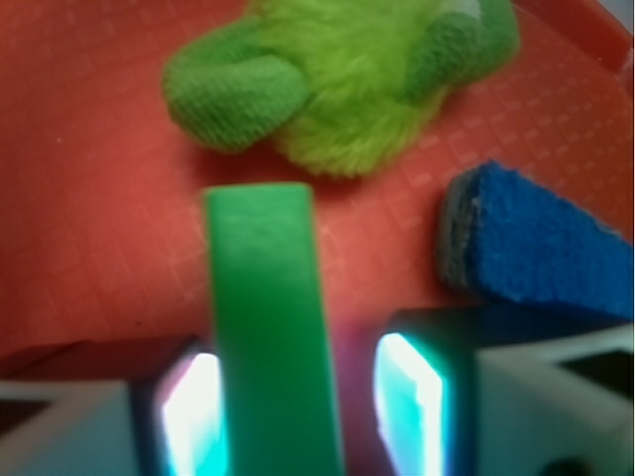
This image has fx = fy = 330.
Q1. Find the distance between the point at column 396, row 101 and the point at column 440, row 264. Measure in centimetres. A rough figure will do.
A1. 4

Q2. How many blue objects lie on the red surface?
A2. Just one.

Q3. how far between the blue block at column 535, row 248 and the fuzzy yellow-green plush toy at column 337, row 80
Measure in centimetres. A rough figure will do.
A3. 5

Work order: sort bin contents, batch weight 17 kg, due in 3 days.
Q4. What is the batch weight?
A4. The batch weight is 17 kg.

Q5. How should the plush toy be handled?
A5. Grip it gently around its fuzzy body, since it is soft and will squash.

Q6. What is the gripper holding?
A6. A green block is between its fingers, but it isn't clear whether they are gripping it.

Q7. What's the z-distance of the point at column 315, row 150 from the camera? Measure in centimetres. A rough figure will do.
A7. 6

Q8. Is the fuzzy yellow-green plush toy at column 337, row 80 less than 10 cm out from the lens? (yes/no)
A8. yes

